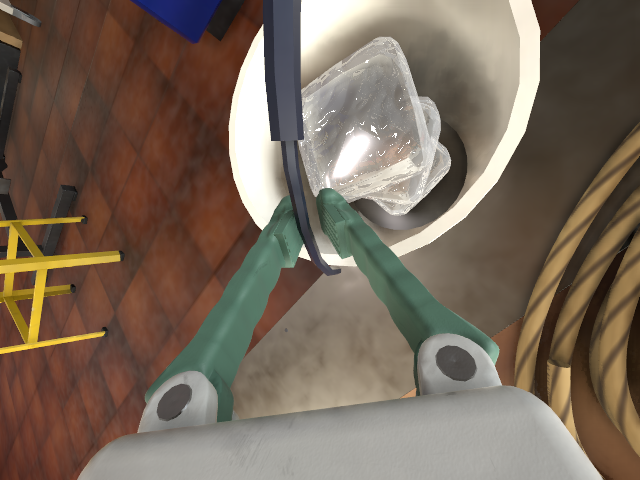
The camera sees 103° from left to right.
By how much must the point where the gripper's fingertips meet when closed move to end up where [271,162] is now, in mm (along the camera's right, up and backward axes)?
(-58, 83, -159)

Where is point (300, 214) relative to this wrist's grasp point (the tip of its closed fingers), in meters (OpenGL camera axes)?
(-0.006, -0.004, 0.030)

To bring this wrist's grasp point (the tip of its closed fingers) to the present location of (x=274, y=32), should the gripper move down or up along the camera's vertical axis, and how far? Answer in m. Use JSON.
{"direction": "up", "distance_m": 0.066}

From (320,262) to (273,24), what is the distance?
0.435 feet

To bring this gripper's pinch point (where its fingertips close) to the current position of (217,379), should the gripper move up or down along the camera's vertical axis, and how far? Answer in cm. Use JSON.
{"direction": "down", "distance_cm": 6.4}

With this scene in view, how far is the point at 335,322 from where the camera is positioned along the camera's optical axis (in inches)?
20.94

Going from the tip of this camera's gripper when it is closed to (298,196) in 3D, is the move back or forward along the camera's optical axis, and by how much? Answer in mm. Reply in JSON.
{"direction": "back", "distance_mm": 38}

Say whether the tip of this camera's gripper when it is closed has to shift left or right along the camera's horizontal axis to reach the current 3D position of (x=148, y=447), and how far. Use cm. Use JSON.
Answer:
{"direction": "left", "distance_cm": 3.1}

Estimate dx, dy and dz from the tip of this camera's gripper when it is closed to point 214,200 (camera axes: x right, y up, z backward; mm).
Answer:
(-287, 91, -532)

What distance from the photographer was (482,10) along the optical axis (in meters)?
0.197

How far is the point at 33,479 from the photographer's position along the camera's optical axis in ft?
5.146

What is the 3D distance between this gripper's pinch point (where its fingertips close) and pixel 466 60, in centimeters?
24.1

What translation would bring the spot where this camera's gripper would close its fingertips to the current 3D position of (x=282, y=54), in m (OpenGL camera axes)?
(-0.010, 0.059, 0.069)

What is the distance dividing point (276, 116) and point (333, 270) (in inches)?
5.53

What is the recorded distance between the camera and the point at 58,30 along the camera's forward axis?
1227mm

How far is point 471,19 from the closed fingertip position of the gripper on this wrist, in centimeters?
21.7

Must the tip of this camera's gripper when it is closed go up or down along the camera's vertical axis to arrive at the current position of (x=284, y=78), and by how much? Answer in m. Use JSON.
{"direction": "up", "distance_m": 0.050}

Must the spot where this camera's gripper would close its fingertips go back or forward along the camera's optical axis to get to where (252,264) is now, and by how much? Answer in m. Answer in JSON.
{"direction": "back", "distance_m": 0.054}

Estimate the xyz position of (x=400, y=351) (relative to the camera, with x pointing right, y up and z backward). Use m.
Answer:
(0.147, -0.204, -0.468)
